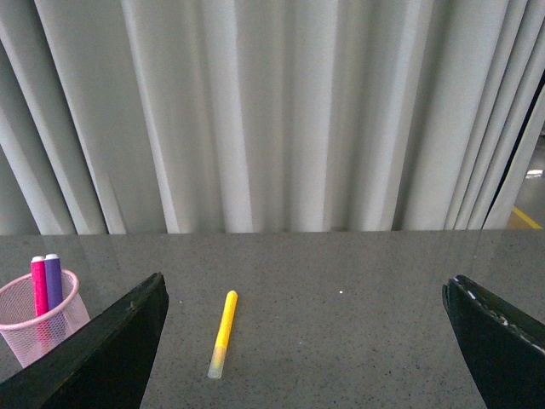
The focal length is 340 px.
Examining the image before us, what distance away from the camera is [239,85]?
513mm

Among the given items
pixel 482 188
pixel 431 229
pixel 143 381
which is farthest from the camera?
pixel 431 229

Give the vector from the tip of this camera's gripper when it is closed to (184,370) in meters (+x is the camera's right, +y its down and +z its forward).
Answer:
(-0.112, 0.167, 0.295)

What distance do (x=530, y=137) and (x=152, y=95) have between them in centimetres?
60.7

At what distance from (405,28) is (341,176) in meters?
0.267

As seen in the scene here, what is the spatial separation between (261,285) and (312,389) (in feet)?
0.599

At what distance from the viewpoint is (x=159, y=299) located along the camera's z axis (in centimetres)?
9.5

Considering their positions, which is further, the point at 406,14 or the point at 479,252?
the point at 479,252

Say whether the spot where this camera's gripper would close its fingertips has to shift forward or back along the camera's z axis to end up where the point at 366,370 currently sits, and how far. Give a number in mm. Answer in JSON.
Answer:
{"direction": "forward", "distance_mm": 291}

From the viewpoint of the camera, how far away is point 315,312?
0.472 meters

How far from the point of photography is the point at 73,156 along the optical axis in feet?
1.913

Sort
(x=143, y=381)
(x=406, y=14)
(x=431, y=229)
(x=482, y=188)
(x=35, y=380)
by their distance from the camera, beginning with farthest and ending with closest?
(x=431, y=229), (x=482, y=188), (x=406, y=14), (x=143, y=381), (x=35, y=380)

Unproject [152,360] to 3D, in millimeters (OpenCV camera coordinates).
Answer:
(-32, 41, 90)

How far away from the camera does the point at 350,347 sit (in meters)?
0.420

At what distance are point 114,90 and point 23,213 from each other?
335mm

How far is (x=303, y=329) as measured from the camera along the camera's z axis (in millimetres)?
446

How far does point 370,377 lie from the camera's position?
1.256ft

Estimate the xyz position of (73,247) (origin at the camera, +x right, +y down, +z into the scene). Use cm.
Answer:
(-37.1, 7.2, 62.6)

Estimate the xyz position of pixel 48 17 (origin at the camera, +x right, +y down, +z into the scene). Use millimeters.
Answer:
(-305, -260, 456)

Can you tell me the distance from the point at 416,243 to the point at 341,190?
16.9 centimetres

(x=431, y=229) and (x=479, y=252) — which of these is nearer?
(x=479, y=252)

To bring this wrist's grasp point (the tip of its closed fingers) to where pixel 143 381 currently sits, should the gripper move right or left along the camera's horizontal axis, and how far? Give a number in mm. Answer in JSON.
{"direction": "left", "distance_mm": 41}

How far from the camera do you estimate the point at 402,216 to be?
26.71 inches

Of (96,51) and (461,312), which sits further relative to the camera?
(96,51)

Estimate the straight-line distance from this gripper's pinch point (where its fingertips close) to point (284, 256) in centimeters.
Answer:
49.4

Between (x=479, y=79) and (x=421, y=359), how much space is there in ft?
1.297

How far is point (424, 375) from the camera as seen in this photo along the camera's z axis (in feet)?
1.257
